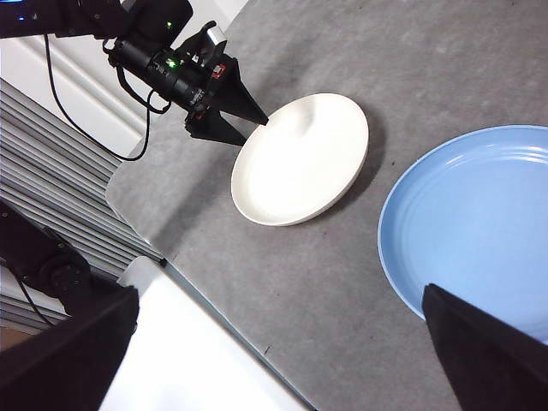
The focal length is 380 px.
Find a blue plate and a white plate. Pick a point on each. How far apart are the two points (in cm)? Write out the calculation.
Blue plate: pixel (463, 226), depth ≈ 35.3 cm
White plate: pixel (301, 160), depth ≈ 51.2 cm
Offset across the image ≈ 15.9 cm
Depth offset = 51.2 − 35.3 = 15.9 cm
Total distance = √(offset across the image² + depth offset²) = √(15.9² + 15.9²) = 22.5 cm
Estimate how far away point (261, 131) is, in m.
0.55
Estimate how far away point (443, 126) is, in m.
0.42
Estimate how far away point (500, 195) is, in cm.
34.9
